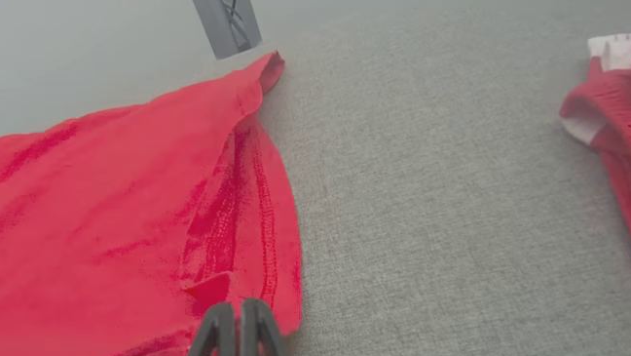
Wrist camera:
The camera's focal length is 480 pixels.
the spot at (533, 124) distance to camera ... 0.25 meters.
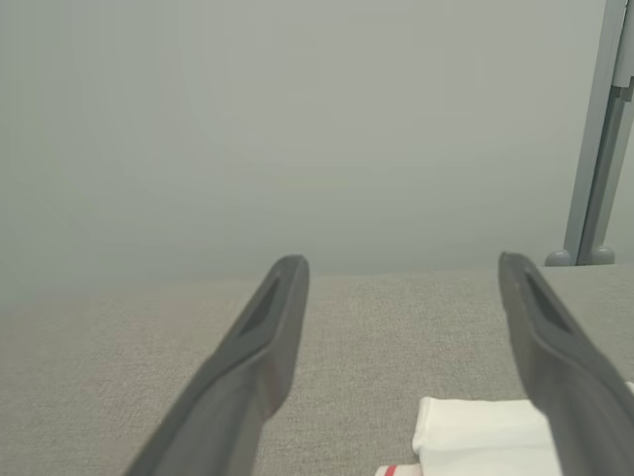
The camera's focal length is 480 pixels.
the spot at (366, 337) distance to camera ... 0.33 meters.
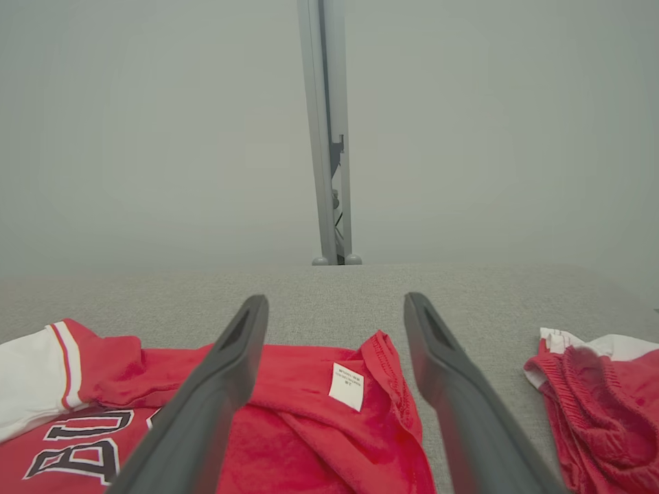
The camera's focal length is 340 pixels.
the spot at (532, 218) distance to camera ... 0.71 meters.
